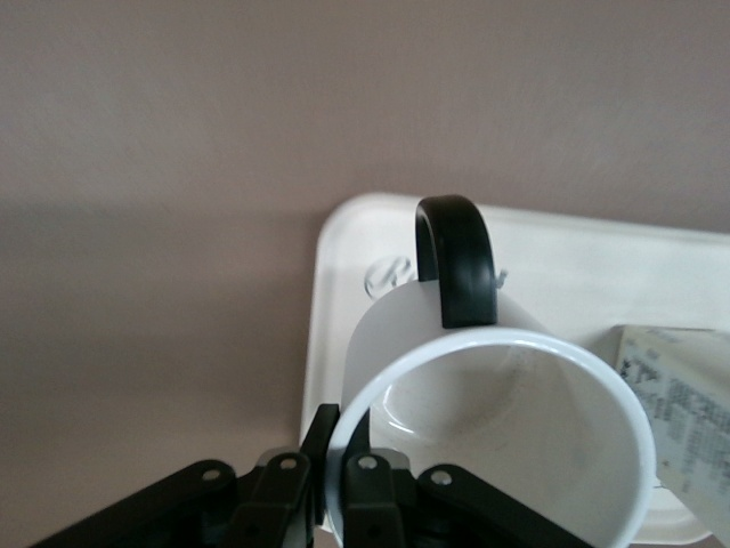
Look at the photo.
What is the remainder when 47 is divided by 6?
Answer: The remainder is 5.
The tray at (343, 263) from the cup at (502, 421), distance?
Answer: About 0.123m
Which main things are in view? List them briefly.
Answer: white cup, white tray, box-like item with printing, black gripper
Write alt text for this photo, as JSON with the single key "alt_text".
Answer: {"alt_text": "A black gripper at the rim of a white cup with a black handle, above a white tray"}
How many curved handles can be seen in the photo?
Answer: one
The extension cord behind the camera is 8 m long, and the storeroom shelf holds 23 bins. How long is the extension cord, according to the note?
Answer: 8 m
